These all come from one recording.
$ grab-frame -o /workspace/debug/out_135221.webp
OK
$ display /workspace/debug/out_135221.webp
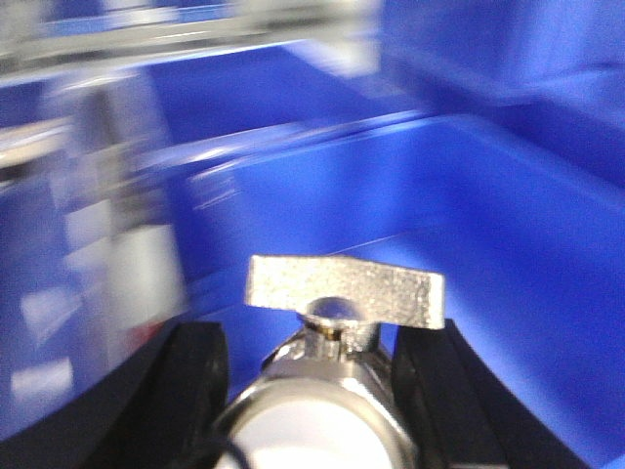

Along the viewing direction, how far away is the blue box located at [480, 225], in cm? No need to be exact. It's 59 centimeters away.
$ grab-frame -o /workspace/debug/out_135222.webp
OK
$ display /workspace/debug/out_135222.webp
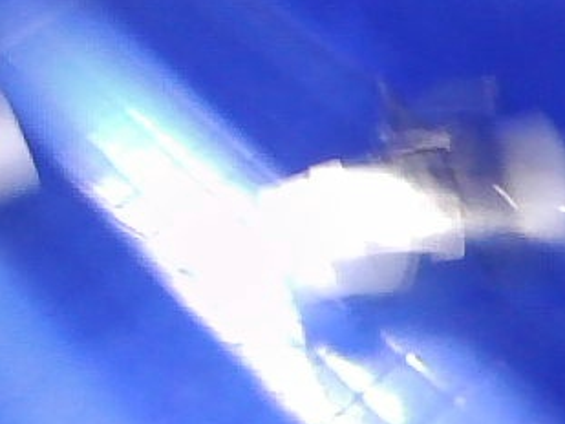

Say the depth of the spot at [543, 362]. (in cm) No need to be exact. Around 30 centimeters.
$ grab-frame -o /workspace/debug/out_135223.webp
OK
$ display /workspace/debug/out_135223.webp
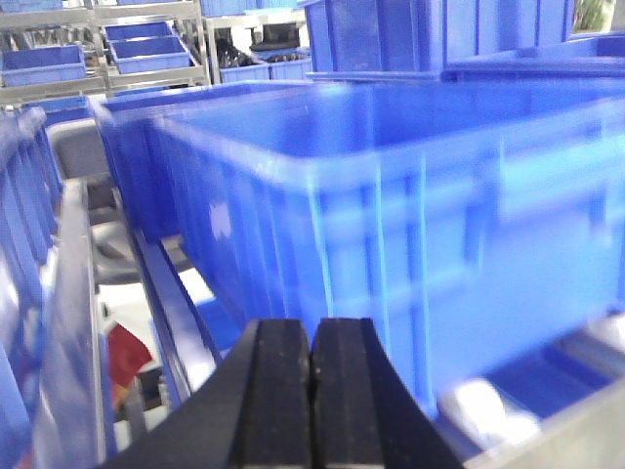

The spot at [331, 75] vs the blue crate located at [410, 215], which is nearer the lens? The blue crate located at [410, 215], by the look of it.
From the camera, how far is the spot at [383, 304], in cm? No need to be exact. I'd say 27 centimeters.
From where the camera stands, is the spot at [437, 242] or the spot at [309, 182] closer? The spot at [309, 182] sits closer.
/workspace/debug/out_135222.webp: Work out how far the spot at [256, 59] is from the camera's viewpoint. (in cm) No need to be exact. Looks like 37 centimeters.
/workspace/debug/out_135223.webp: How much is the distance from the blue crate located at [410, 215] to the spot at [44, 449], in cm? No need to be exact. The distance is about 26 centimeters.
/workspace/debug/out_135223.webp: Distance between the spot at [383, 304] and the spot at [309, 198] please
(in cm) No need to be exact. They're about 8 centimeters apart.
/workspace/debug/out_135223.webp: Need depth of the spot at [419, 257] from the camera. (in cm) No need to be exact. It's about 26 centimeters away.
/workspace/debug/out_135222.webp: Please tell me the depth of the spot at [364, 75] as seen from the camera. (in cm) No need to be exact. That's 35 centimeters.
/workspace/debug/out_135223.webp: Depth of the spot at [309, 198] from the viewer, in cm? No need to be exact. The spot at [309, 198] sits about 23 centimeters away.
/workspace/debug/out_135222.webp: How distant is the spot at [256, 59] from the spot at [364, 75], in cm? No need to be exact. About 5 centimeters, straight-line.
